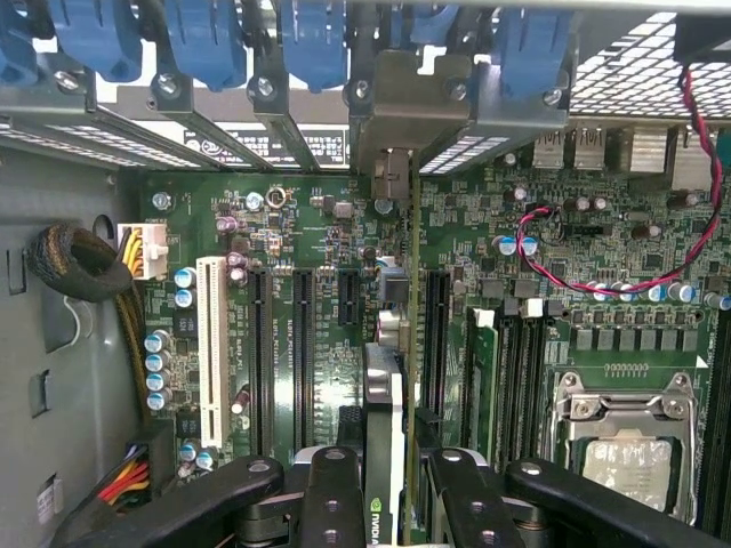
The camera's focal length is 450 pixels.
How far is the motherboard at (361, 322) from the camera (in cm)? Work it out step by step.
Actual span ≈ 27.4 cm
Edge pixels: (145, 305), (715, 351)
Span in pixels = √((715 − 145)² + (351 − 305)²) = 572 px
Depth = focal length × actual span ÷ span in pixels = 450 × 27.4 ÷ 572 = 21.6 cm
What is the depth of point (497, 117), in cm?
9.6
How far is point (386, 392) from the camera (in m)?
0.14
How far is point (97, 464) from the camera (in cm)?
18.3
